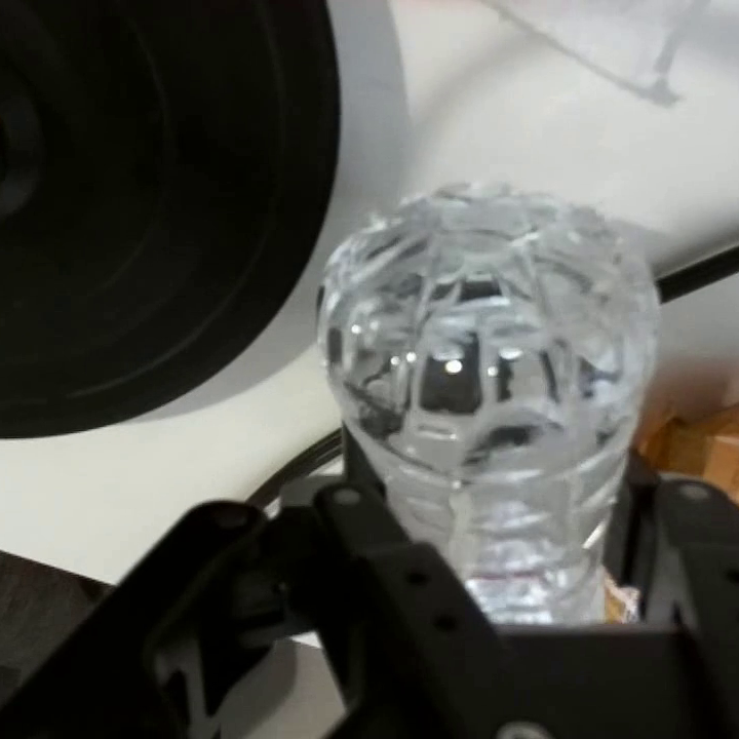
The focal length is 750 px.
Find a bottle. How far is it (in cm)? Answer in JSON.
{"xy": [491, 299], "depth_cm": 13.5}
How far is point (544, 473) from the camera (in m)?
0.146
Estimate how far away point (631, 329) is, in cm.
14.0
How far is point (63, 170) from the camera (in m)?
0.142
